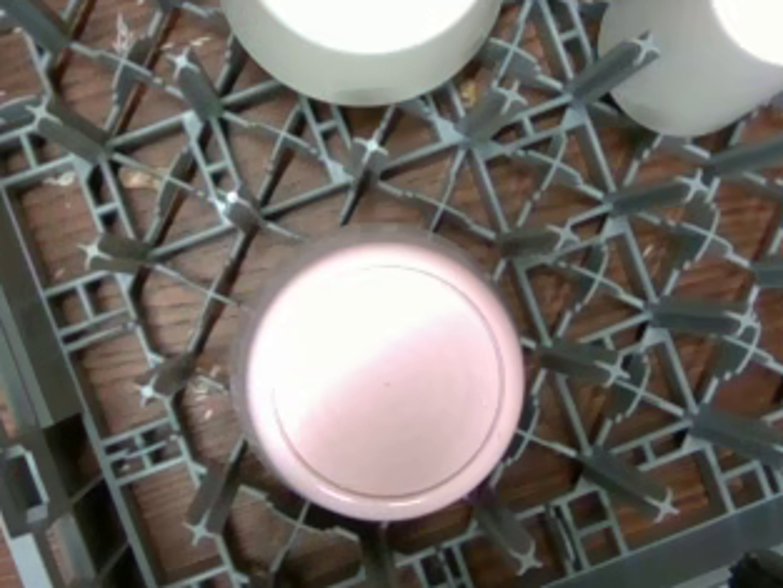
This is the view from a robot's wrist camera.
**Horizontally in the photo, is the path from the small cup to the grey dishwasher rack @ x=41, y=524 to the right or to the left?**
Left

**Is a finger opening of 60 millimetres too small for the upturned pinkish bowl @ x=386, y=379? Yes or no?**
Yes

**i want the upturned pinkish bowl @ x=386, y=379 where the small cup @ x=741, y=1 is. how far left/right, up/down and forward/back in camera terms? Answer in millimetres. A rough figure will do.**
Right 114 millimetres; up 124 millimetres; back 22 millimetres

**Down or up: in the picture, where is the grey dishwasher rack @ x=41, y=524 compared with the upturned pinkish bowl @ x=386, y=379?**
Down

